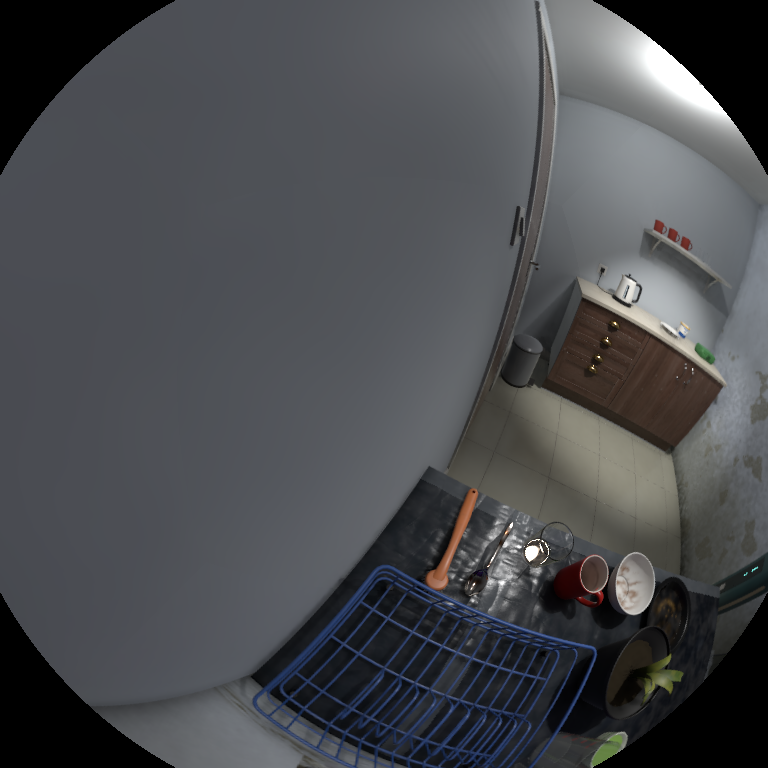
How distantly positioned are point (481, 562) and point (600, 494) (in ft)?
4.902

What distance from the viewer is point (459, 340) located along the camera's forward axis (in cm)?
34.5

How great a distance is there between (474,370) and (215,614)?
2.097 feet

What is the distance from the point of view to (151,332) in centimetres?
5.0

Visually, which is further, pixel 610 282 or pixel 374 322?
pixel 610 282

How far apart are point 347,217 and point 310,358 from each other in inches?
2.48

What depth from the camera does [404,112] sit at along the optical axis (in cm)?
8.0

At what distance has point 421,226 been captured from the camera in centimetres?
14.2

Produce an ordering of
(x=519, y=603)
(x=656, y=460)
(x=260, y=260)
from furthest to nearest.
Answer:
1. (x=656, y=460)
2. (x=519, y=603)
3. (x=260, y=260)

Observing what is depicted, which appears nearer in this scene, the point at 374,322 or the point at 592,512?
the point at 374,322

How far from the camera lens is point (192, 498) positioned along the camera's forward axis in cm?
7.9

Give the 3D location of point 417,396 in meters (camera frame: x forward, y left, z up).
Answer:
(0.278, -0.036, -0.013)

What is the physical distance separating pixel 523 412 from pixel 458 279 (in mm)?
1807

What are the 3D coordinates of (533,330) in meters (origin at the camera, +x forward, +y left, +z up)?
(2.212, -1.434, 0.513)

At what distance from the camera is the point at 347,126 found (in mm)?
65

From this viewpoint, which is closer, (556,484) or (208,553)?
(208,553)

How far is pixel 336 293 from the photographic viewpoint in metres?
0.109

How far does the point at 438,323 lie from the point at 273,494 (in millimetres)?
199

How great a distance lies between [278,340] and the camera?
0.093 m

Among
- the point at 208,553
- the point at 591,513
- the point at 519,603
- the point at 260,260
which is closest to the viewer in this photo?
the point at 260,260

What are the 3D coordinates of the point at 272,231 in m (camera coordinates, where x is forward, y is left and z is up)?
(0.069, 0.036, 0.049)

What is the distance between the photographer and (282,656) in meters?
0.253

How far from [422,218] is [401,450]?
0.839 ft
